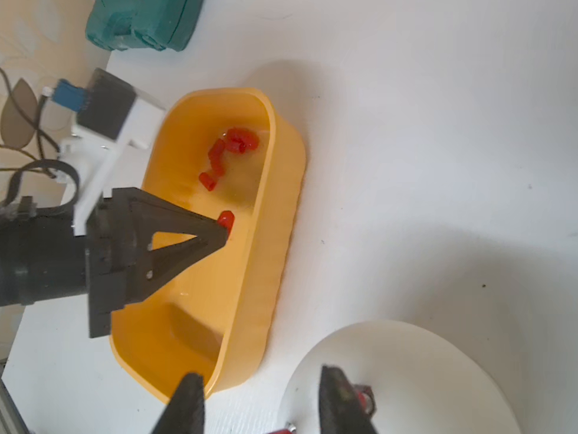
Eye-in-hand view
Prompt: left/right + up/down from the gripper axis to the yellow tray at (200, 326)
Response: 2.2 inches left, 8.5 inches down

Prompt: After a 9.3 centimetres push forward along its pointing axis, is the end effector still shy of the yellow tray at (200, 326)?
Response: Yes

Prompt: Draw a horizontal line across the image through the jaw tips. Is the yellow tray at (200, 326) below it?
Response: No

